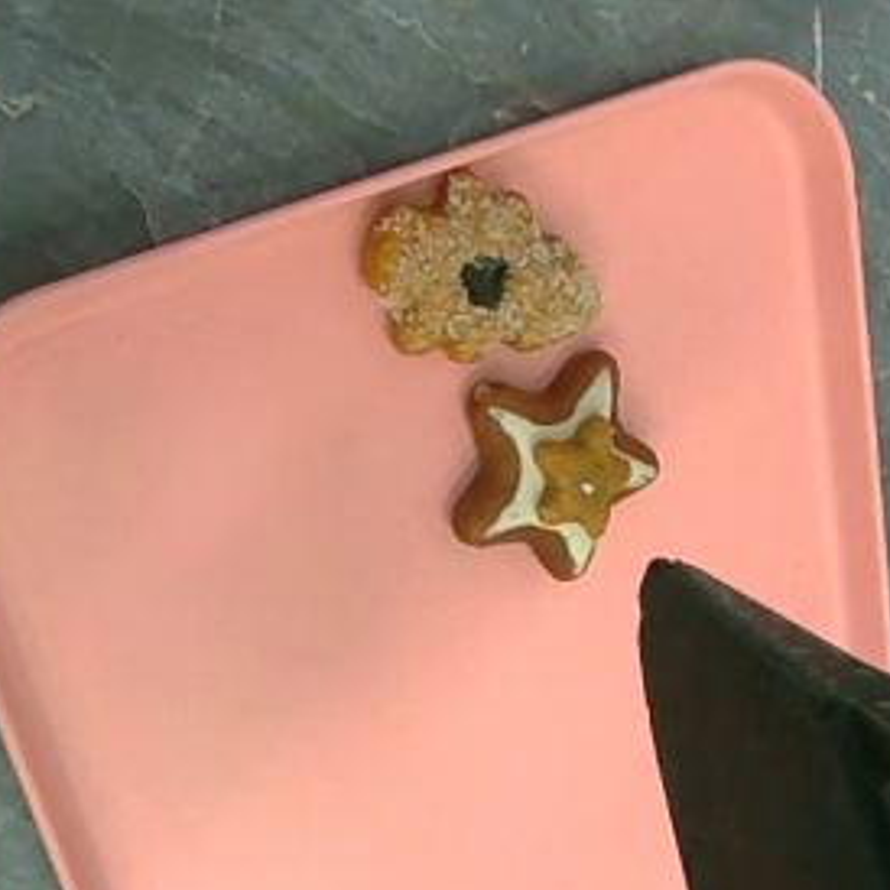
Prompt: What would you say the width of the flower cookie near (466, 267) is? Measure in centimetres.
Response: Somewhere near 3.7 centimeters.

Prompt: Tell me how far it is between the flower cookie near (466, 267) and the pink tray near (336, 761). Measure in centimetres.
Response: 11.6 centimeters or so.

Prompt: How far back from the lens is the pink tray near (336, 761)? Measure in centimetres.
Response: 29.2 centimeters or so.

